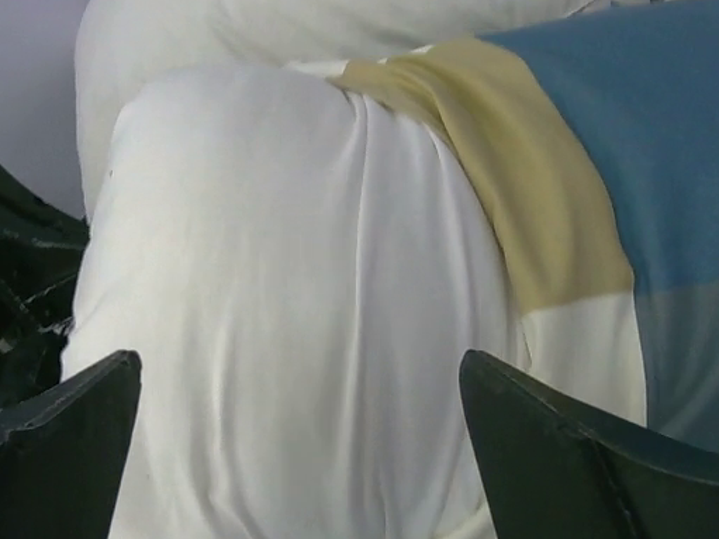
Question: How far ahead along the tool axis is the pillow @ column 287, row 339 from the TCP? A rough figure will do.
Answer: 4 centimeters

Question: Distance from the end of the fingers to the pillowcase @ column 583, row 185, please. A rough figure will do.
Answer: 15 centimeters

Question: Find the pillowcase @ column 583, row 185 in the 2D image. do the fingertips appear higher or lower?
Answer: lower

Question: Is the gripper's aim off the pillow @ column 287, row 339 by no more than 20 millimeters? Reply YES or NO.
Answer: NO

